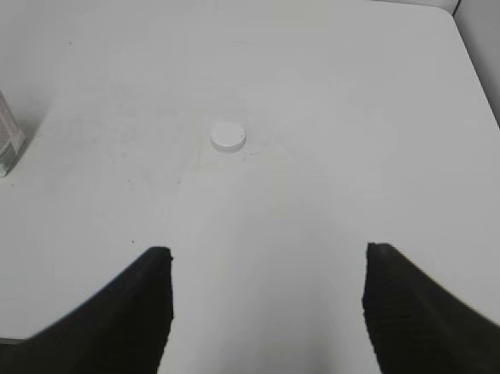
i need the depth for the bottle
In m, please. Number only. 0.421
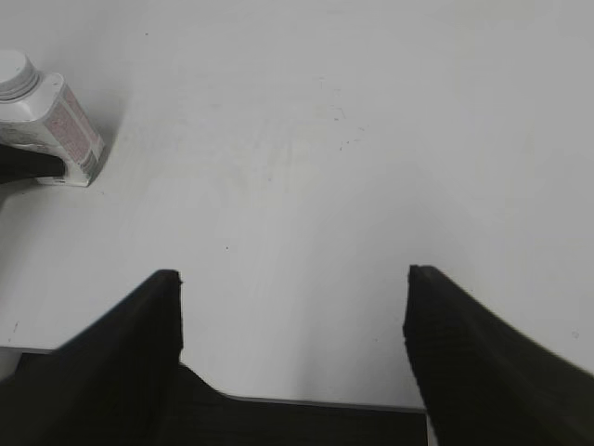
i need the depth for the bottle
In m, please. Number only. 0.375
